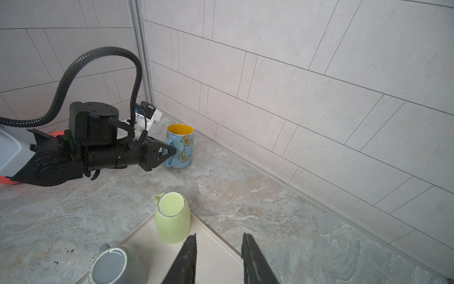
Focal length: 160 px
Operator: Starting from the centre of the picture, which direction leads away from the grey ceramic mug at x=117, y=267, right or left?
Robot: right
Operator: If I rotate the picture 270 degrees clockwise, is the gripper above or below the handle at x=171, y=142?
Robot: above
Operator: Pulling a blind down over this picture from the top, which disappears first: the light green mug at x=172, y=214 or the handle?
Robot: the handle
